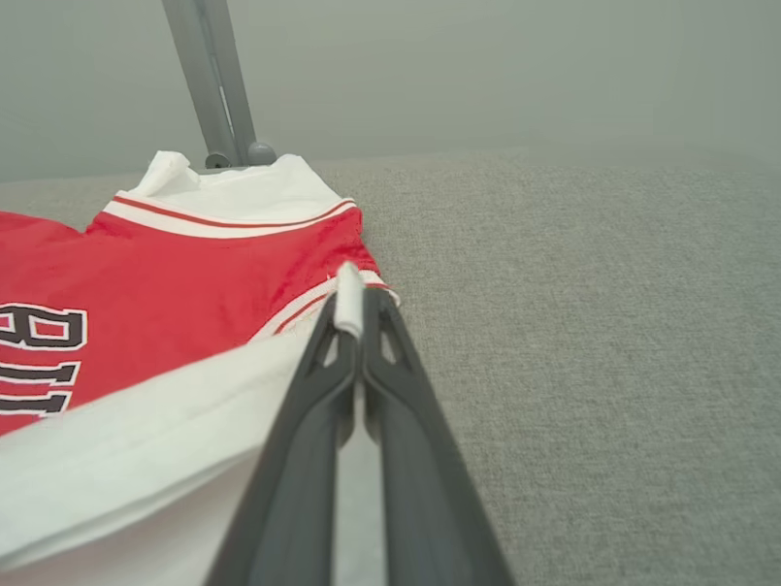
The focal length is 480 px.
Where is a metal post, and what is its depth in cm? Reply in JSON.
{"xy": [203, 35], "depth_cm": 54.1}
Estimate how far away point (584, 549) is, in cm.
14.6
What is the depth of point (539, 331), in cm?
21.1
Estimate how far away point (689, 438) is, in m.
0.171
